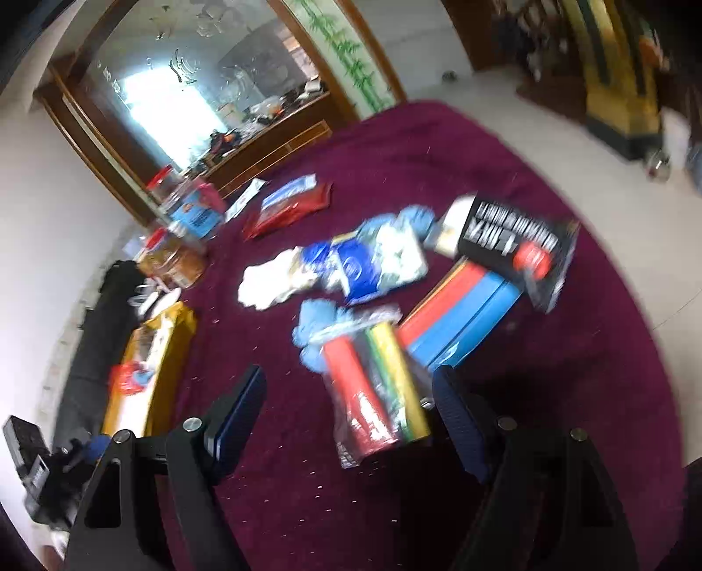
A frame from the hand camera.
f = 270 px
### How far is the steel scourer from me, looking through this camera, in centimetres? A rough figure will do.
The camera can't see the steel scourer from here.

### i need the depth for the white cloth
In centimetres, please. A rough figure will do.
The depth is 30 centimeters.

